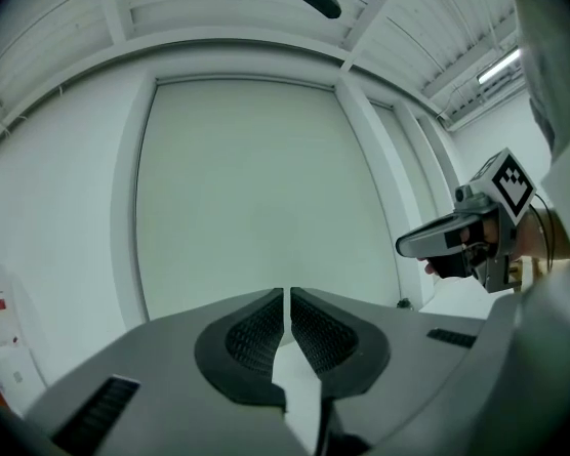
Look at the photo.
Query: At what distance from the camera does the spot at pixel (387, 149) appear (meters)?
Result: 0.950
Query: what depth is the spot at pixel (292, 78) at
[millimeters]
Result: 958
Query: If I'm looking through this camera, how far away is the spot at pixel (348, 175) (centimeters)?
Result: 97.7
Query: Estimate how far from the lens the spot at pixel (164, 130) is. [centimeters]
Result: 64.7
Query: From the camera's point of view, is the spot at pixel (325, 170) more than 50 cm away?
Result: Yes.
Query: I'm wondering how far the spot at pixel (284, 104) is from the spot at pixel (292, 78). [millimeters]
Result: 355
